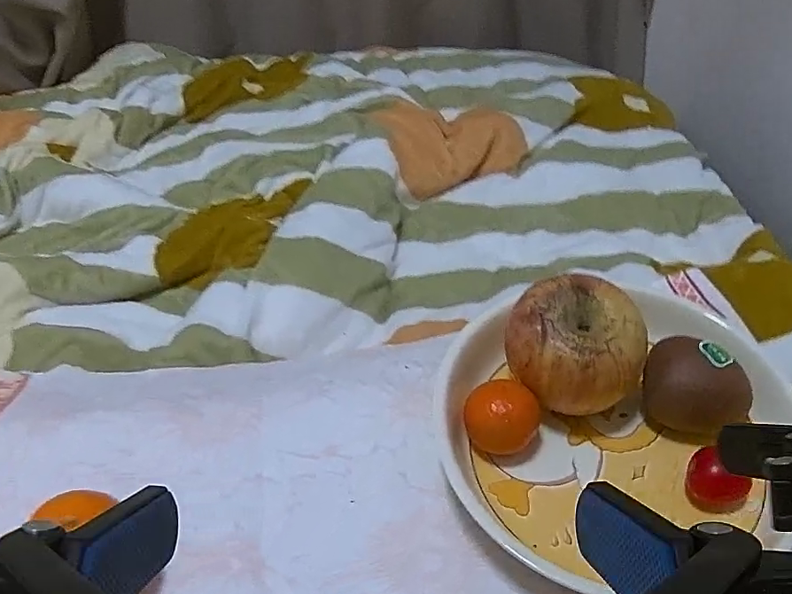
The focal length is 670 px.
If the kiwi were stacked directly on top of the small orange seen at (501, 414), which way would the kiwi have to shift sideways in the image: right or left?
left
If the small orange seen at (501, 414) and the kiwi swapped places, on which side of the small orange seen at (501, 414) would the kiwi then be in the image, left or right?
left
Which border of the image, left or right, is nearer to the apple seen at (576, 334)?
right
